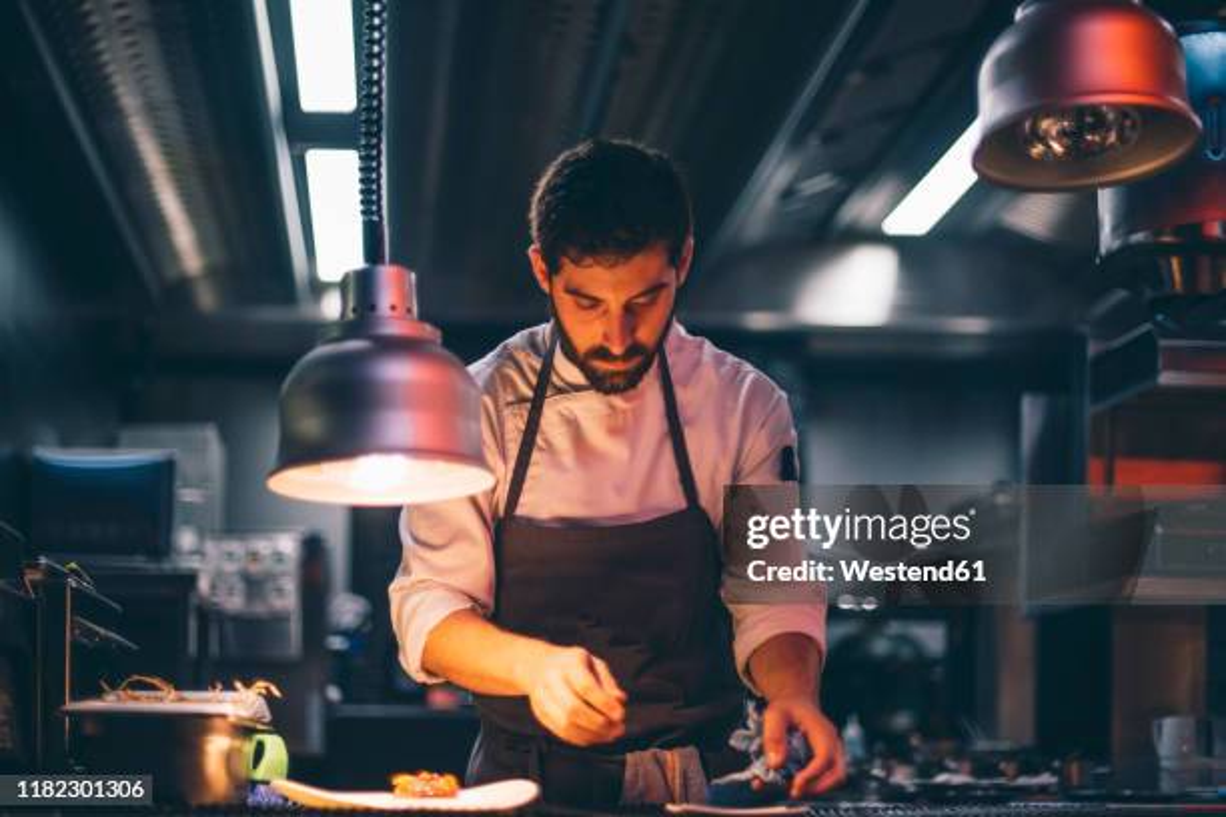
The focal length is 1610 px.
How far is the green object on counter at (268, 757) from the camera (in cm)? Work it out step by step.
Edge pixels: (267, 731), (267, 782)
Real span ≈ 6.2 cm
Span in the image = 782 − 731 = 51 px
Depth = focal length × real span ÷ span in the image = 1610 × 6.2 ÷ 51 = 195.7 cm
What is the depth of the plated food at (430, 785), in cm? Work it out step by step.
Edge pixels: (390, 784), (461, 784)
Real span ≈ 7.3 cm
Span in the image = 461 − 390 = 71 px
Depth = focal length × real span ÷ span in the image = 1610 × 7.3 ÷ 71 = 165.5 cm
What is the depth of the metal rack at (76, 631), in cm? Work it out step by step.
Edge pixels: (45, 556), (60, 771)
Real span ≈ 25.3 cm
Span in the image = √((60 − 45)² + (771 − 556)²) = 216 px
Depth = focal length × real span ÷ span in the image = 1610 × 25.3 ÷ 216 = 188.6 cm
